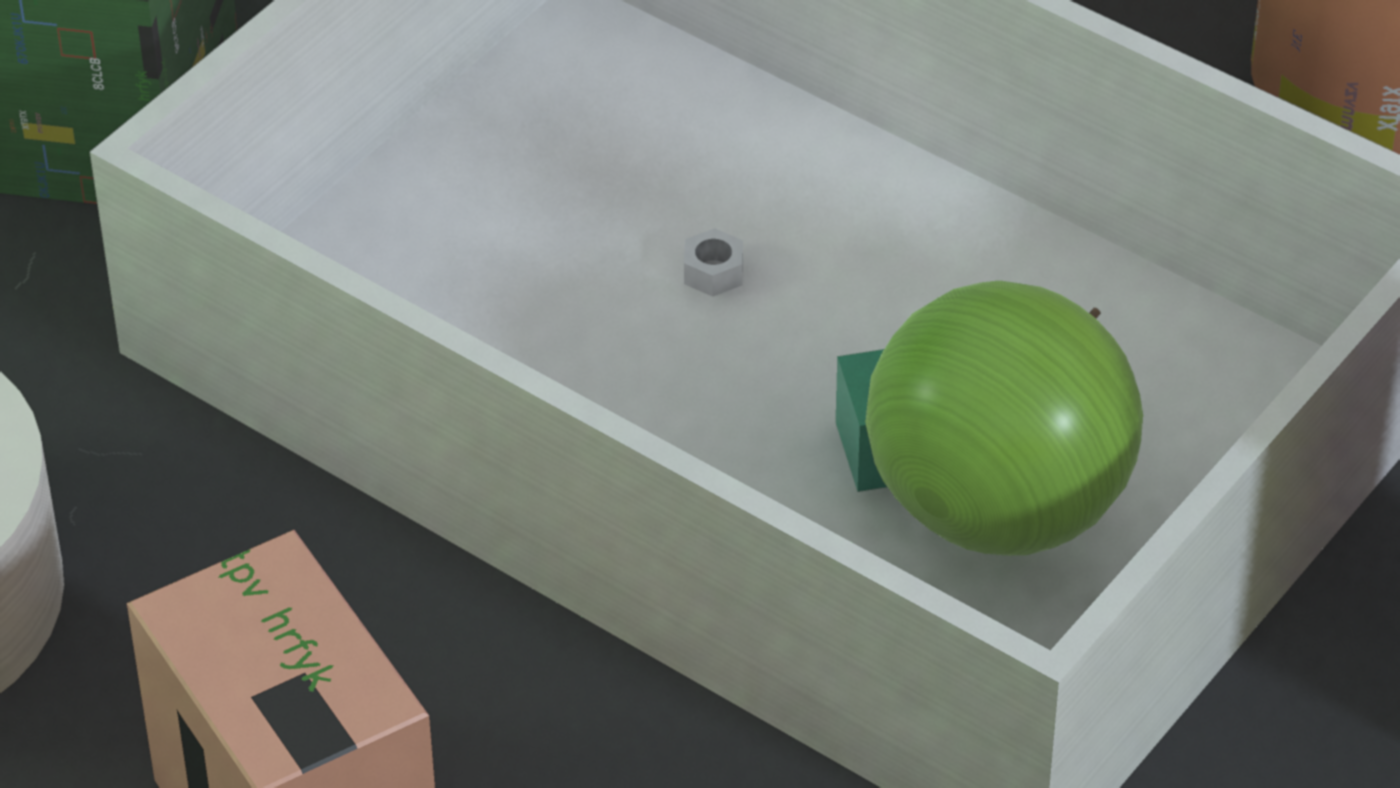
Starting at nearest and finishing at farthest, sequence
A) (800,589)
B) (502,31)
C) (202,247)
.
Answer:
(800,589) → (202,247) → (502,31)

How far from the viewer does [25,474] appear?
106.1 cm

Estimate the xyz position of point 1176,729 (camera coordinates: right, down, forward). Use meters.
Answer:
(0.119, 0.084, 1.065)

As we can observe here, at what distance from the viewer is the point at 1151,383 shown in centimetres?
114.3

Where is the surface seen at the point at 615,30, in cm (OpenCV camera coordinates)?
(-2.5, -10.6, 124.2)

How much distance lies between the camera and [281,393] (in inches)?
43.97

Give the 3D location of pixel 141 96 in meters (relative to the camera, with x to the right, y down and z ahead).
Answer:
(-0.153, -0.081, 1.162)

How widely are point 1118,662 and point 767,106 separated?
10.58 inches

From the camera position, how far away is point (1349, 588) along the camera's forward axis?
109.7 centimetres

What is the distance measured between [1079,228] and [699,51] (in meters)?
0.13

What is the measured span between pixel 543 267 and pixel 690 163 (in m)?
0.06

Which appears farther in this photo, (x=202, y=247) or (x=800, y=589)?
(x=202, y=247)

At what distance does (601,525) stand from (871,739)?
0.09m

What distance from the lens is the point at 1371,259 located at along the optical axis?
1.12 metres

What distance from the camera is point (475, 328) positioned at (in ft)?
3.80

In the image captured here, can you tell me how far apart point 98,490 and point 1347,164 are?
0.34m

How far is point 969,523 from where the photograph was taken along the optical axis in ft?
3.45

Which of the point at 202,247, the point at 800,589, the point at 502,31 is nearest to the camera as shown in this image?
the point at 800,589

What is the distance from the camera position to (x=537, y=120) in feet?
3.99

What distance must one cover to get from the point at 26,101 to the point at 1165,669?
359 mm

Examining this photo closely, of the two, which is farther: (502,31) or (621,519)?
(502,31)

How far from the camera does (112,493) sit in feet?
3.68
